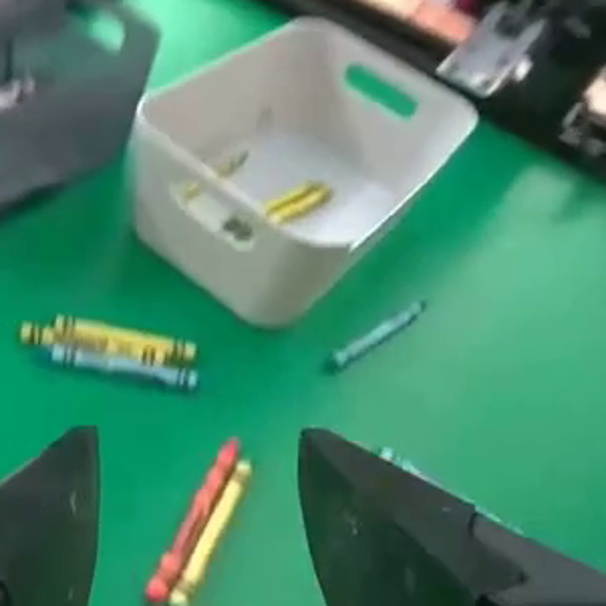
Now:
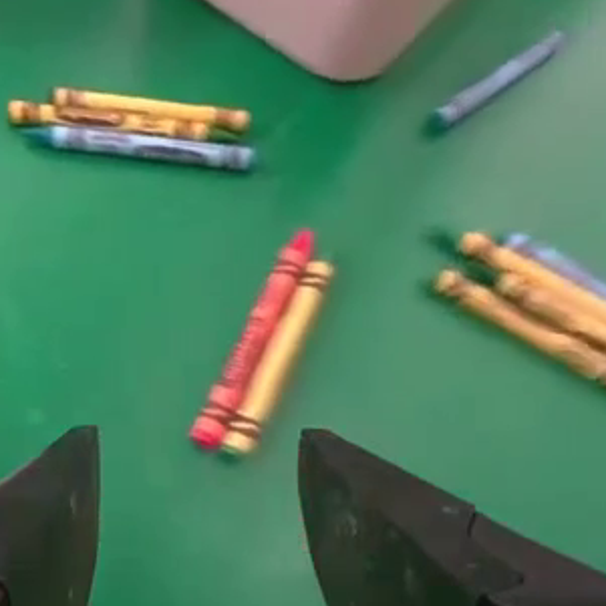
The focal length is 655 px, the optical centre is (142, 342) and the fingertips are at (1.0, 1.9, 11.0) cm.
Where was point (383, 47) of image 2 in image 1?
[293, 308]
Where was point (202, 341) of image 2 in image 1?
[156, 519]
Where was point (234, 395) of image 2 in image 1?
[179, 562]
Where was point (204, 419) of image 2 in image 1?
[155, 580]
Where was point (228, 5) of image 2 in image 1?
[183, 264]
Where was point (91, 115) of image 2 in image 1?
[81, 340]
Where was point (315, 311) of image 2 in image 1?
[238, 501]
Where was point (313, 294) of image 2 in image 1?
[237, 488]
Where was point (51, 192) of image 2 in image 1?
[47, 398]
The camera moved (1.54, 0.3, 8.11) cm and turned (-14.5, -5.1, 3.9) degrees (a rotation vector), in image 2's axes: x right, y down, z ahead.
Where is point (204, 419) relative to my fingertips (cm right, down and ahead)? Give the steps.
Same point in image 1: (155, 580)
Lens distortion: small, but the point shifts too little to triangulate reliably
Depth ≈ 21.2 cm
Right of the camera = (x − centre x) × depth ÷ focal length = (204 − 142) × 21.2 ÷ 655 = 2.0 cm
Down from the camera = (y − centre y) × depth ÷ focal length = (419 − 342) × 21.2 ÷ 655 = 2.5 cm
Offset = (right, down, depth) − fingertips = (2.0, 2.5, 21.2) − (1.0, 1.9, 11.0) = (1.0, 0.6, 10.2) cm
Would the fingertips close on that exact spot? no
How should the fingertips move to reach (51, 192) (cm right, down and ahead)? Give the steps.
Same point in image 1: (47, 398)
Lens distortion: small
Corrected for the turn = (47, 398) rotated by (14.5, 5.1, -3.9) degrees = (104, 236)
Shift in x = 104 − 51 = 53 px
Pixels from centre = 104 − 142 = -38 px
Depth = (focal length × move right − pixels from centre × move ahead) ÷ shift = (655 × 1.54 − (-38) × 8.11) ÷ 53 = (1008.7 − (-308.18)) ÷ 53 = 1316.88 ÷ 53 = 24.8 cm
Right of the camera = (x − centre x) × depth ÷ focal length = (51 − 142) × 24.8 ÷ 655 = -3.4 cm
Down from the camera = (y − centre y) × depth ÷ focal length = (192 − 342) × 24.8 ÷ 655 = -5.7 cm
Offset = (right, down, depth) − fingertips = (-3.4, -5.7, 24.8) − (1.0, 1.9, 11.0) = (-4.4, -7.6, 13.8) cm
Would the fingertips close on that exact spot? no
